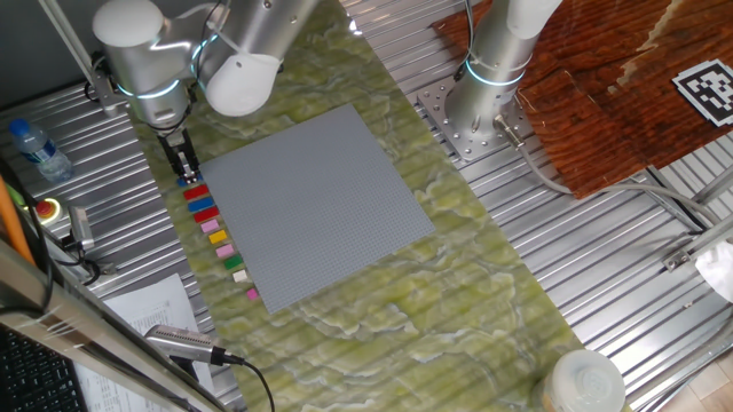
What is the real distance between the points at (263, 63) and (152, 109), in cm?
24.4
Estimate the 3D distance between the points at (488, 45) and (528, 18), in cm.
10.2
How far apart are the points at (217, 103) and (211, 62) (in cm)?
5.9
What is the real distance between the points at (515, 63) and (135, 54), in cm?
68.6
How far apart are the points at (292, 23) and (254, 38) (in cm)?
5.5
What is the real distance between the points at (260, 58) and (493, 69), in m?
0.511
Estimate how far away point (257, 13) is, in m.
0.698
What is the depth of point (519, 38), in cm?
97.3
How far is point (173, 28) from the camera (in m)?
0.763
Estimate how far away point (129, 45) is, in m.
0.748
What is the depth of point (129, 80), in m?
0.811
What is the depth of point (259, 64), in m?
0.746
